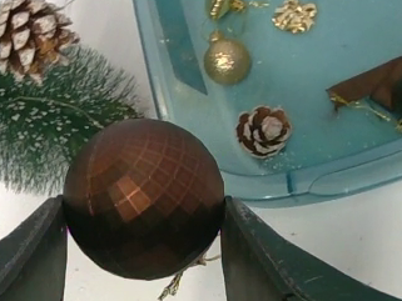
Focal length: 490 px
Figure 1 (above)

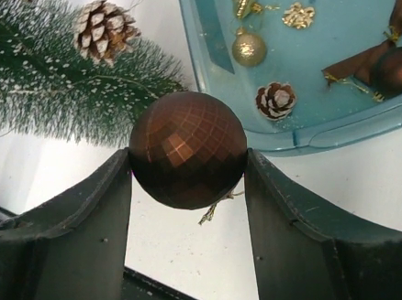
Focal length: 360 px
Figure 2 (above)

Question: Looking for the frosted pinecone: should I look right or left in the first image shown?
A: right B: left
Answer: B

